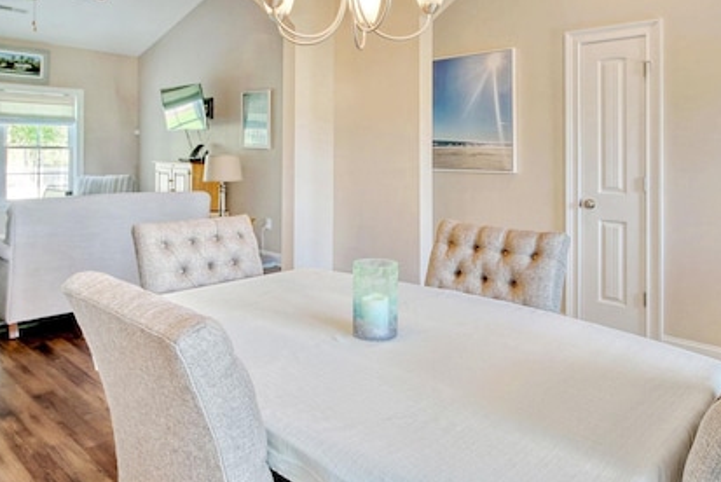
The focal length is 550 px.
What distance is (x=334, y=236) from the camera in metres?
3.81

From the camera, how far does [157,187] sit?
7.41 m

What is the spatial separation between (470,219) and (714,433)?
3445 mm

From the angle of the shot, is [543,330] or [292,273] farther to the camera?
[292,273]

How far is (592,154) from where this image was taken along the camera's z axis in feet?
11.9

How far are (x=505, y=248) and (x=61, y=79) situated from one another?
7009 mm

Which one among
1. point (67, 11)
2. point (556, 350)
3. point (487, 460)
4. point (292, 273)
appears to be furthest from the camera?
point (67, 11)

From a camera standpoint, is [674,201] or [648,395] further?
[674,201]

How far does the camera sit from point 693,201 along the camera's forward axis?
3273 millimetres

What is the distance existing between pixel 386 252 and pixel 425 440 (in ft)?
8.20

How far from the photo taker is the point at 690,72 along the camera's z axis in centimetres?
320

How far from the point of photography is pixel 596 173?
363 cm

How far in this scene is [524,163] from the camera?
3923mm

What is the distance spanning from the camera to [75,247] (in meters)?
3.87

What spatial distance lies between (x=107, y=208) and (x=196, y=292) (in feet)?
7.30

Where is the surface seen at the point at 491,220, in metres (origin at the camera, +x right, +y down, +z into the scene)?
(0.98, -0.16, 4.15)

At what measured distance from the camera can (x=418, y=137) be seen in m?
3.26

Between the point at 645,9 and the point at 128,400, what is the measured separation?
3.55 m

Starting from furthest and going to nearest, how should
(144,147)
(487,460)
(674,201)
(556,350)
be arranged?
(144,147)
(674,201)
(556,350)
(487,460)

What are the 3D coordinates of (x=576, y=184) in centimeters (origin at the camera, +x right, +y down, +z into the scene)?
(146, -39, 370)

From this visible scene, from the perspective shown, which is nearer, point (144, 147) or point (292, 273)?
point (292, 273)

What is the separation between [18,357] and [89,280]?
9.21 ft

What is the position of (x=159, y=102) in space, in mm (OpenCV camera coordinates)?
(-2712, -1885, 7356)
